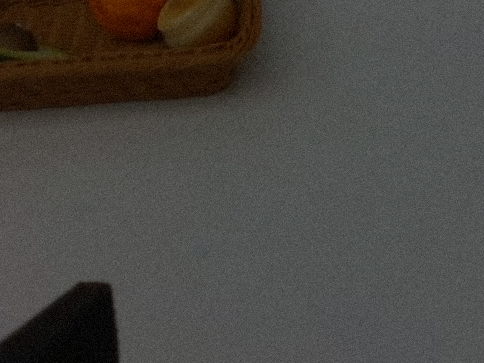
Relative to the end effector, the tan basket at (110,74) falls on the left.
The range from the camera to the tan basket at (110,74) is 0.482 m.
